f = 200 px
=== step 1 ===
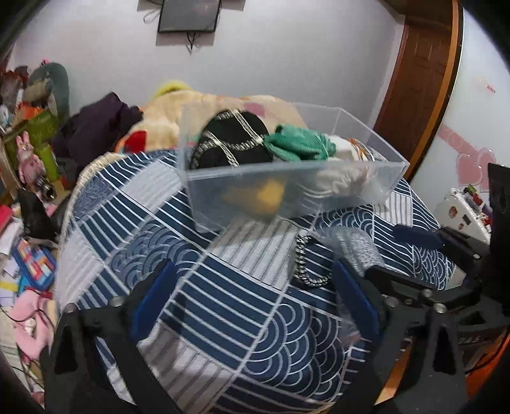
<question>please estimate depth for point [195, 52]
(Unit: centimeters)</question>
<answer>103.3 cm</answer>
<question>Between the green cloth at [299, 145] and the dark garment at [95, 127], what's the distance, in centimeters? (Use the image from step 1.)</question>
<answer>60.2 cm</answer>
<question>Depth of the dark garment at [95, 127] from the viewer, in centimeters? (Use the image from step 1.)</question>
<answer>40.9 cm</answer>
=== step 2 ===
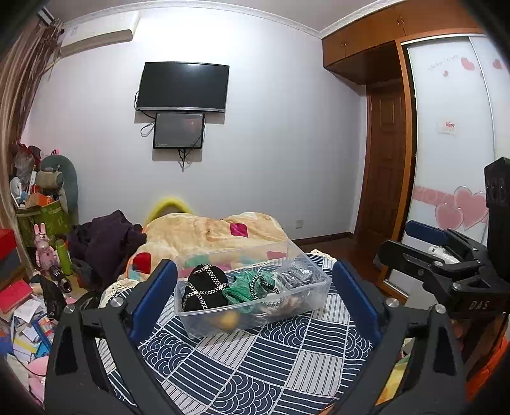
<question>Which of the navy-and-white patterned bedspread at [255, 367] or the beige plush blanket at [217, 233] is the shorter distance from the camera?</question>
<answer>the navy-and-white patterned bedspread</answer>
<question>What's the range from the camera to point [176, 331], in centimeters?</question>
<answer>26.5 cm</answer>
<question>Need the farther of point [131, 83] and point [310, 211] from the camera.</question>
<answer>point [310, 211]</answer>
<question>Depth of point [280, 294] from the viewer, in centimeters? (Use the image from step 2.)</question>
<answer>27.7 cm</answer>
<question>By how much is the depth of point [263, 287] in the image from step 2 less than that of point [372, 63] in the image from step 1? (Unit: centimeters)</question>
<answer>107.4 cm</answer>
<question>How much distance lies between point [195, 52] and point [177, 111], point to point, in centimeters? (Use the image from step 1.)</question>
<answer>87.9 cm</answer>
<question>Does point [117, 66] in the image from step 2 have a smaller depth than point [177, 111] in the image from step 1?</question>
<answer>no</answer>
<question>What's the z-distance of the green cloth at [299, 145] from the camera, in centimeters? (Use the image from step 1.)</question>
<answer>17.8 cm</answer>
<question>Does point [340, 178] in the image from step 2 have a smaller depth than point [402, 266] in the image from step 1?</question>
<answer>no</answer>
